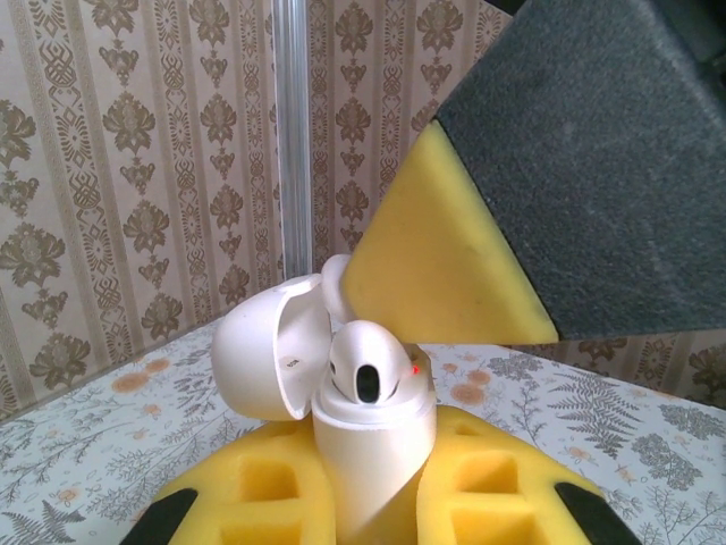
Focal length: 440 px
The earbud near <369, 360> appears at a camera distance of 7 cm.
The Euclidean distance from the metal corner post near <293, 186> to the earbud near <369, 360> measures 77 cm.
